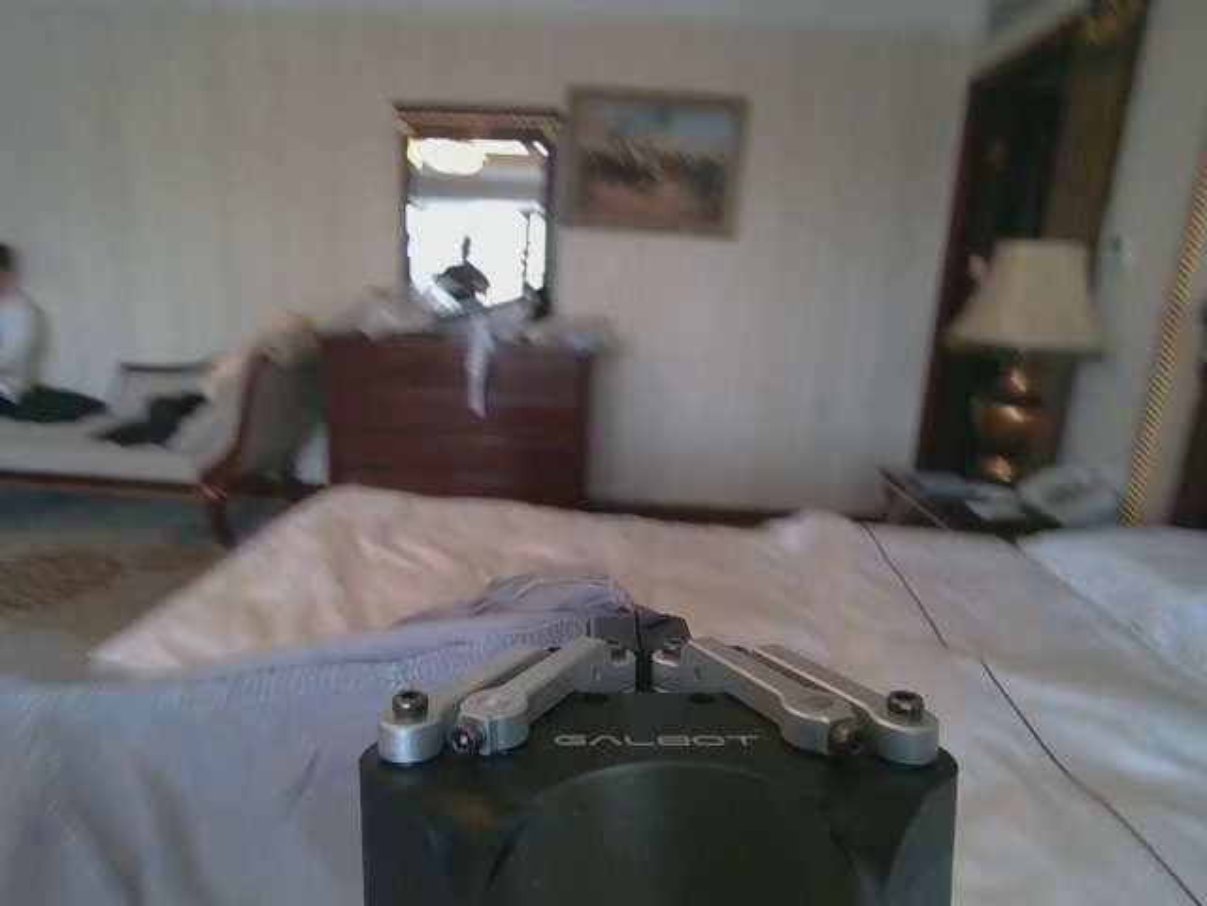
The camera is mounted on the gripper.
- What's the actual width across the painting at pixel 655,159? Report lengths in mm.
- 796 millimetres
